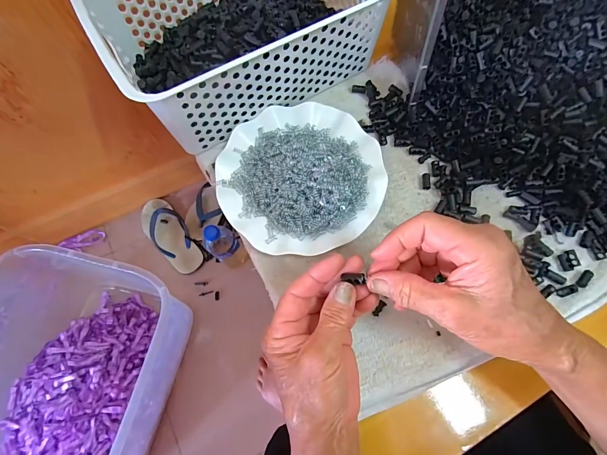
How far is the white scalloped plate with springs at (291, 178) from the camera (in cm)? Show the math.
Edges: (215, 178), (388, 178)
Physical size ≈ 18.8 cm
Size in the image = 388 - 215 = 173 px
Focal length ≈ 320 px
Distance = focal length × physical size / size in the image = 320 × 18.8 / 173 = 34.8 cm
